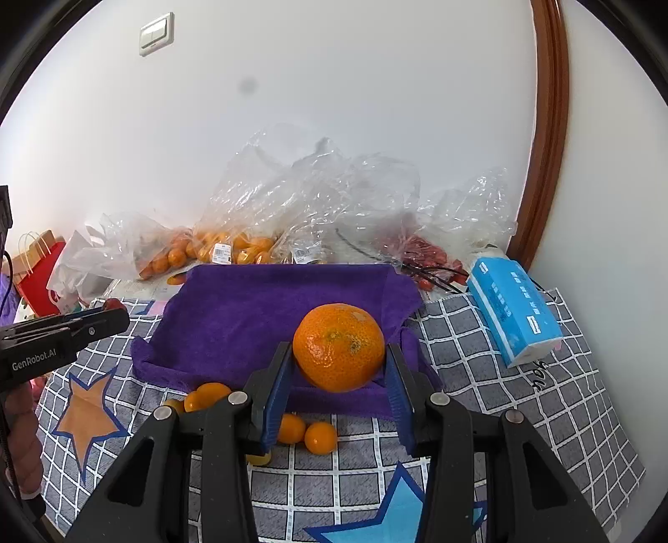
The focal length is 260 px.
Query: So how far is pixel (351, 455) from pixel (151, 200)? Answer in inches. Digits only.
Result: 24.5
Query: What's the as-the-crow-flies distance from pixel (201, 199) to pixel (502, 101)? Answer in inches. Digits only.
Result: 25.6
Query: Can you see whether pixel (351, 455) or pixel (307, 80) is farther from the camera?
Result: pixel (307, 80)
